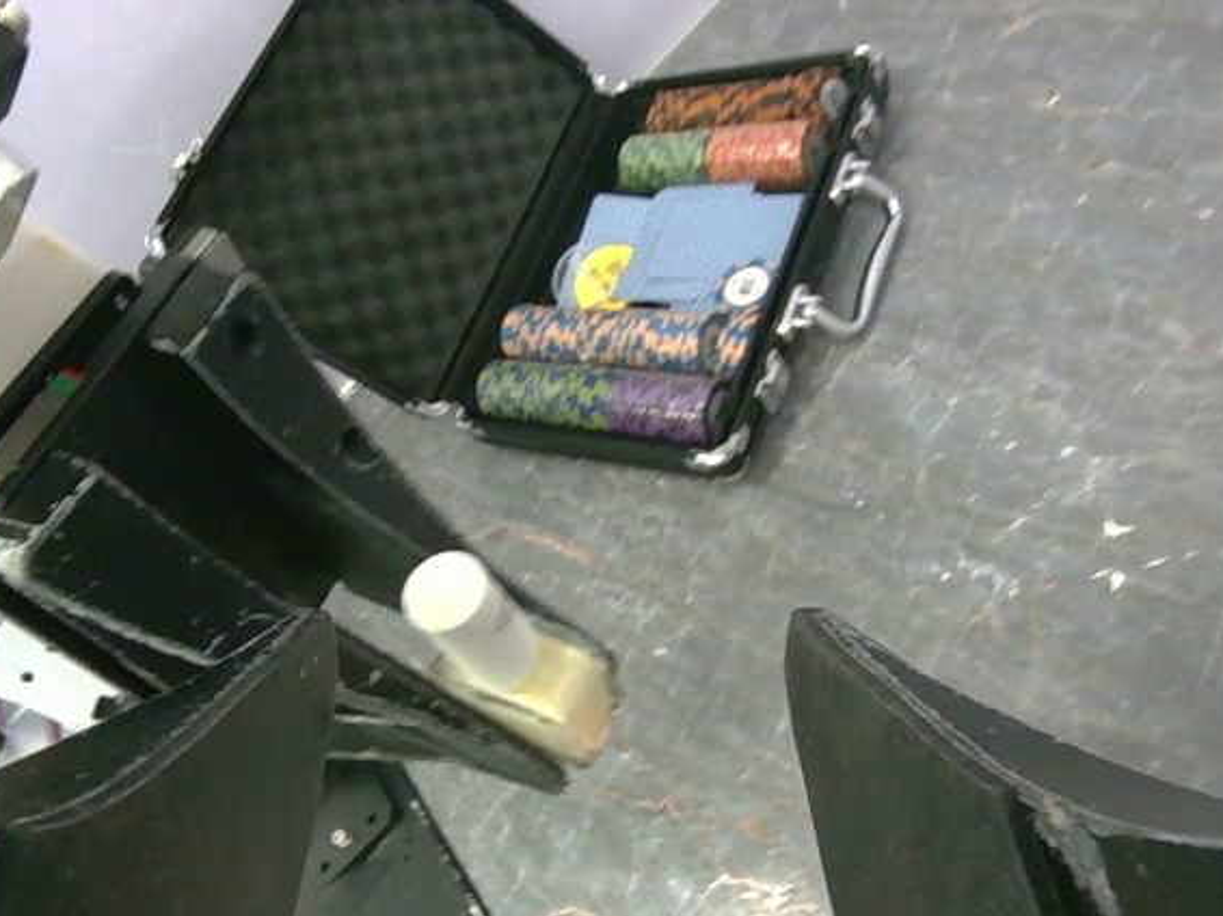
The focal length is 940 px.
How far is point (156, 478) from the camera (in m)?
0.177
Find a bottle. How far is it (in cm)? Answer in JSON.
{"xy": [517, 664], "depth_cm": 18.2}
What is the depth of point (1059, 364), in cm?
46.8
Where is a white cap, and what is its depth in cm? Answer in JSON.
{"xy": [459, 605], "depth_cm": 16.5}
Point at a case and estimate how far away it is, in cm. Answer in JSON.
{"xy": [402, 163], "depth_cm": 63.2}
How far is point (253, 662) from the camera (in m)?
0.116
